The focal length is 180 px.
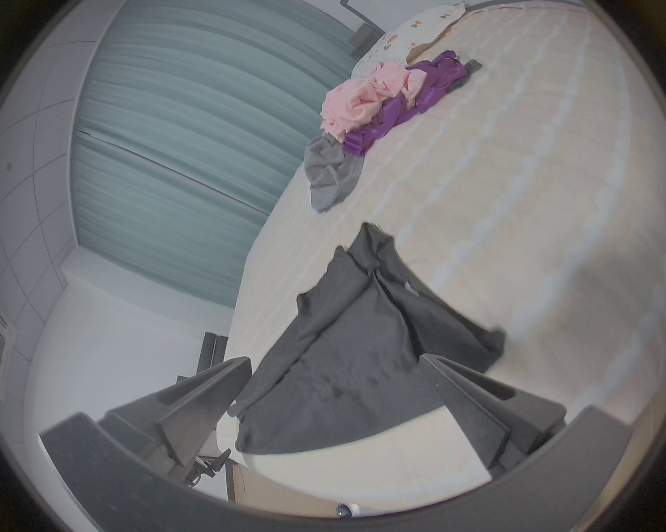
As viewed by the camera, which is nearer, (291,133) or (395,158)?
(395,158)

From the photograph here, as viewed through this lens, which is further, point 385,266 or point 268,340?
point 268,340

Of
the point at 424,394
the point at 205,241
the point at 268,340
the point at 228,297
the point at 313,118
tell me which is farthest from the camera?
the point at 228,297

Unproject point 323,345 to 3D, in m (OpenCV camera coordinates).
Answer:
(-0.013, 0.106, 0.234)

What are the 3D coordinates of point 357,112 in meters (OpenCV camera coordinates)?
(0.051, -0.318, 0.313)

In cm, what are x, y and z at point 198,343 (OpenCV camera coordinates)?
(-174.3, 100.5, 193.4)

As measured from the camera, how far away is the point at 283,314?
413 millimetres

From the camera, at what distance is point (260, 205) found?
1.613 meters

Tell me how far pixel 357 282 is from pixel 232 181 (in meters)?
1.689

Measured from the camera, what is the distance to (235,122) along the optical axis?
110.8cm

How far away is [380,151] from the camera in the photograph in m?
0.335

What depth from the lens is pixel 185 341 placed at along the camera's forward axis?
184.1 centimetres

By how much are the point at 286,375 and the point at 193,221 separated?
196.3 centimetres

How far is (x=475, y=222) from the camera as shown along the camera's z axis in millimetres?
143

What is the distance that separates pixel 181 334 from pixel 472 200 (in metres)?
2.841

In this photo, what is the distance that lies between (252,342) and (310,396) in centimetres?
38.4

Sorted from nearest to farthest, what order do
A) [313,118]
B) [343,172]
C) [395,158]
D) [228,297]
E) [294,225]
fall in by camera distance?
[395,158] < [343,172] < [294,225] < [313,118] < [228,297]

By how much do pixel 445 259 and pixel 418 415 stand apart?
0.453 ft

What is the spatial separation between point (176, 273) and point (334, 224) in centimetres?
254.7

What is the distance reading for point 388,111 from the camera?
301 mm

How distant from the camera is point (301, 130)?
4.129 feet

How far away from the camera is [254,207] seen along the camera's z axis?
63.26 inches

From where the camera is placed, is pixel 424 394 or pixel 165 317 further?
pixel 165 317
